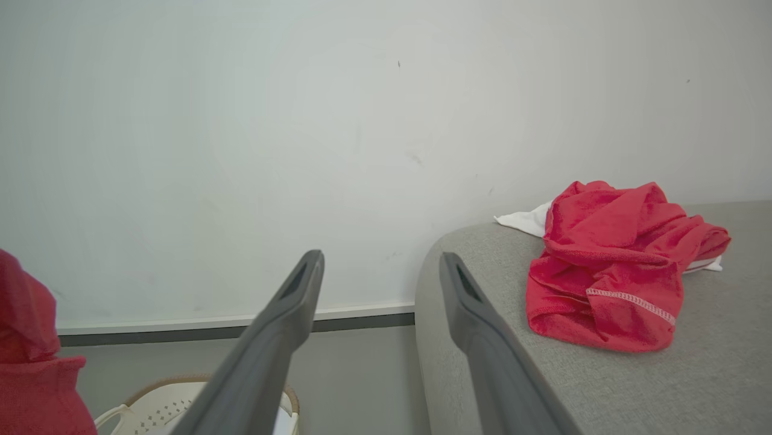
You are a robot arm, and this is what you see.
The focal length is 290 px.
Prompt: How far is the clothing at pixel (625, 240) from me, looking through this camera? Tell me briefly.
Response: Close to 28.1cm.

Prompt: 9cm of clearance, enough for the clothing at pixel (625, 240)?
Response: no

